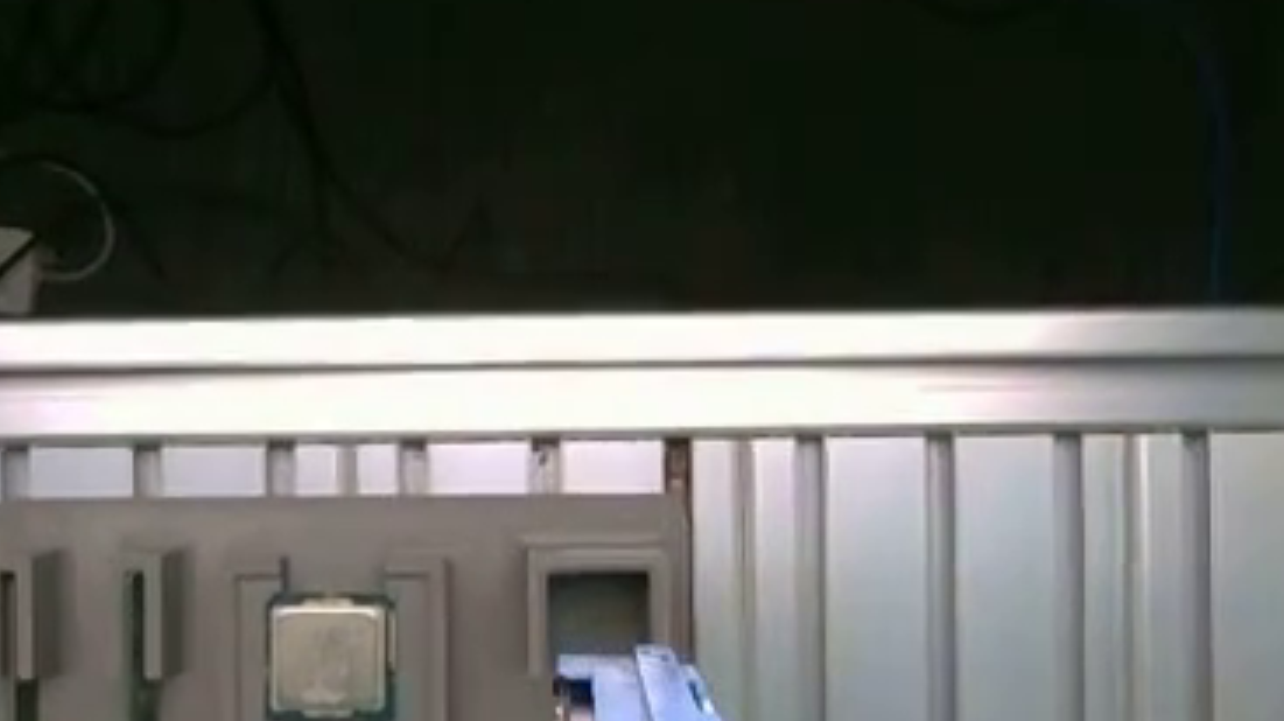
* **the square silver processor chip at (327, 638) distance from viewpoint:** 39.6 centimetres
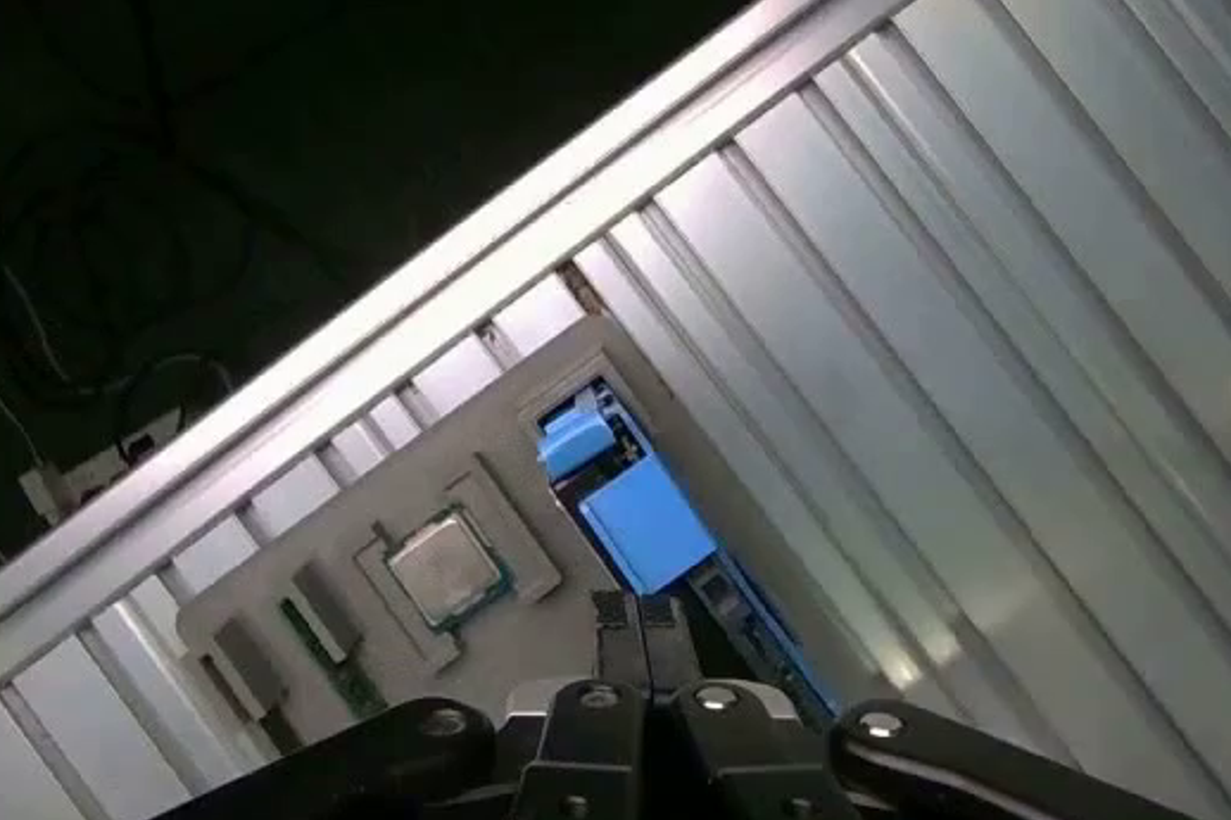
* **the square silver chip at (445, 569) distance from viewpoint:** 35.0 centimetres
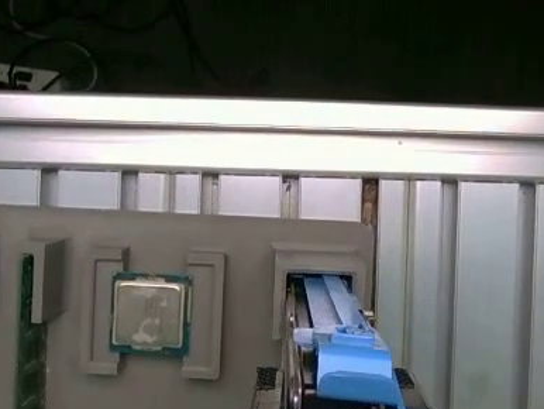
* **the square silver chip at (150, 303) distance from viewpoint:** 25.6 centimetres
